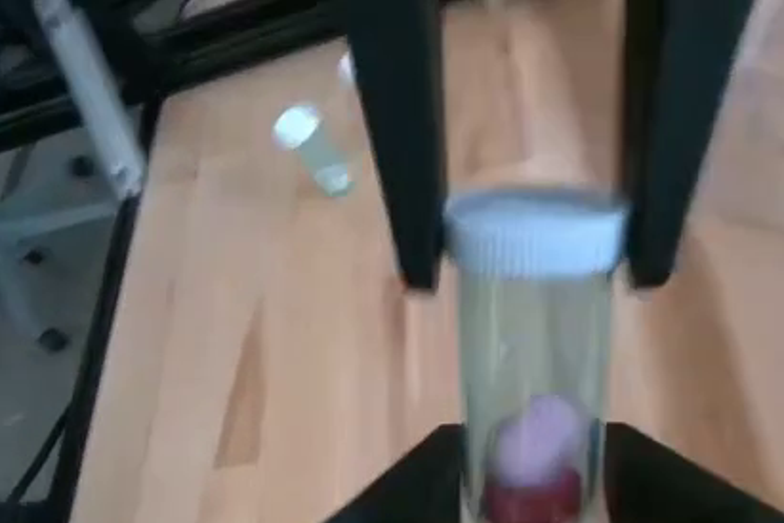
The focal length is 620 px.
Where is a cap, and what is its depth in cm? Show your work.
Location: (527, 230)
Endpoints: (449, 232), (622, 232)
Size in the image = 622 - 449 = 173 px
Physical size: about 2.3 cm
Distance from the camera = focal length * physical size / size in the image = 620 * 2.3 / 173 = 8.2 cm
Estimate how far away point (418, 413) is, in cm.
34.0
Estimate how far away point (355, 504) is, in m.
0.074
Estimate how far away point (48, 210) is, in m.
1.829
